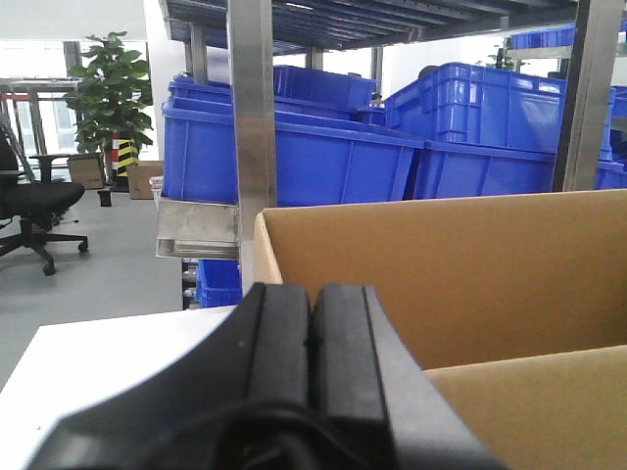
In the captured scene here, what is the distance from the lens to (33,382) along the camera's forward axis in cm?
62.2

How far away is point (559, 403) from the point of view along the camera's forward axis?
8.91 inches

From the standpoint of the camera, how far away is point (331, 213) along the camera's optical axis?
0.47m

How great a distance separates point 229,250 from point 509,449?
674mm

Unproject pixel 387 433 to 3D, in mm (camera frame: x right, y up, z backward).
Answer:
(11, -29, -65)

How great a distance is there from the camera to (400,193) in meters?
0.96

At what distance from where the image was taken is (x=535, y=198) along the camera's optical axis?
0.51m

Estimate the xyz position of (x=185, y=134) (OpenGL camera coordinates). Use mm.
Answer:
(-193, 130, -802)

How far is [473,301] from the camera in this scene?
523mm

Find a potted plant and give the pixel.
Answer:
(109, 88)

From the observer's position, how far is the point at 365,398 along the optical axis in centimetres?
7.2

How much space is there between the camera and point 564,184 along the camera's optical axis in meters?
0.91

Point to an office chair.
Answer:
[35, 205]

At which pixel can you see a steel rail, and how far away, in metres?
[197, 229], 0.840 metres

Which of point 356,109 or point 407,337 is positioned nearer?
point 407,337

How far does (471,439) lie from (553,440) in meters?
0.20

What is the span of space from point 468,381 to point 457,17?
1076 mm

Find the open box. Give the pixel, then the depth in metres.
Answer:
(470,274), 0.516 metres

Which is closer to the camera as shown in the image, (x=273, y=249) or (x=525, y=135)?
(x=273, y=249)

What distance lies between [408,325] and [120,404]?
18.82 inches
